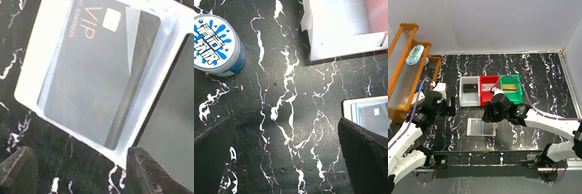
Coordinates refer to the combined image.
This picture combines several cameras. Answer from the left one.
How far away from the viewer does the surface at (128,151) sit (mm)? 151
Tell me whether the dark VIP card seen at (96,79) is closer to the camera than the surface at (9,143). yes
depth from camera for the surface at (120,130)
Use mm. 257
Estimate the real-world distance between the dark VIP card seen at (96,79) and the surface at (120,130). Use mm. 35
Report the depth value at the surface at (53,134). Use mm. 285
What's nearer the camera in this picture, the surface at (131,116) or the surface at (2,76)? surface at (131,116)
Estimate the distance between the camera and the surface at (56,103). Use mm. 276
